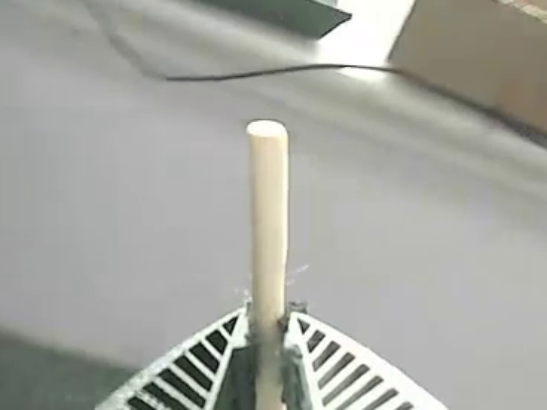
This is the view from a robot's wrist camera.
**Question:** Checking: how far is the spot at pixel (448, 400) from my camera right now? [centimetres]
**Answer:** approximately 49.9 cm

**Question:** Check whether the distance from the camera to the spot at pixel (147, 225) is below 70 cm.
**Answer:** yes

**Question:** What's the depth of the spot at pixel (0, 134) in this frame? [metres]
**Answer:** approximately 0.402 m

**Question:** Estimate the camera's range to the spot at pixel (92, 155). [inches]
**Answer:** approximately 15.9 in

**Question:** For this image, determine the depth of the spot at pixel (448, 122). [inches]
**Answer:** approximately 13.7 in

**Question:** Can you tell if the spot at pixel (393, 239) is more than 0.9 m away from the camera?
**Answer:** no

